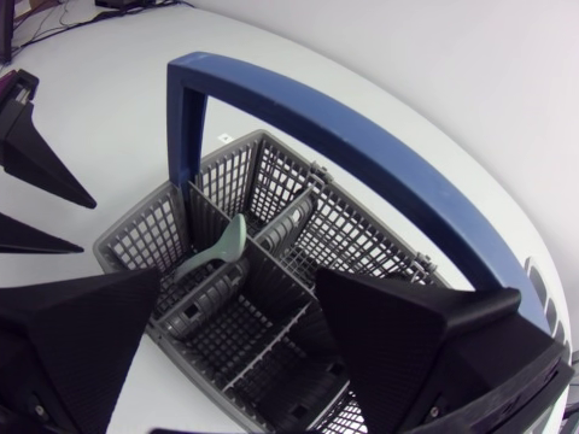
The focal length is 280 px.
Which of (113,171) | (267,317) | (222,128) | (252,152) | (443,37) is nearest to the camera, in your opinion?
(252,152)

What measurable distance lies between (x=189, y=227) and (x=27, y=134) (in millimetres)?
144

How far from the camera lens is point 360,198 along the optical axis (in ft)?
1.148

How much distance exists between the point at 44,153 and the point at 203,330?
0.630 ft

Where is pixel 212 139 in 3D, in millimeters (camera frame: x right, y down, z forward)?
(-99, -103, 342)

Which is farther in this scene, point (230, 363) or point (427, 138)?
point (427, 138)

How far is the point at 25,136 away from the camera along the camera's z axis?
0.096 m

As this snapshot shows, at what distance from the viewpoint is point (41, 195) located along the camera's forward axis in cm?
23.7

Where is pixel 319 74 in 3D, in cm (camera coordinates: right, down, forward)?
(6.9, -28.3, 49.6)

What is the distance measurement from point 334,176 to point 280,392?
10.39 inches

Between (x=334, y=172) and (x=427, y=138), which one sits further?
(x=427, y=138)

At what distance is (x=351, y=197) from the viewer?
0.670ft

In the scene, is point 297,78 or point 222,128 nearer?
point 222,128

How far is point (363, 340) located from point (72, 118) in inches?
18.25

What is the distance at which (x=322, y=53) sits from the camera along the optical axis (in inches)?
22.16

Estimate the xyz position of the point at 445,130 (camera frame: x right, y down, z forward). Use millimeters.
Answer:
(357, -182, 520)

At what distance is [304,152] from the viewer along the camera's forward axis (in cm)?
36.7

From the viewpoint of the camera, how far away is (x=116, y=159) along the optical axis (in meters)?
0.291

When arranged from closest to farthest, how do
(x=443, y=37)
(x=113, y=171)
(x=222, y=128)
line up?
(x=113, y=171) → (x=222, y=128) → (x=443, y=37)

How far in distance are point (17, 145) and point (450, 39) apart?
0.627 metres

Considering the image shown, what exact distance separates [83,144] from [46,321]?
368mm

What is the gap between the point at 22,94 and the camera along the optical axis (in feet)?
0.335

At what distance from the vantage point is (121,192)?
271 mm
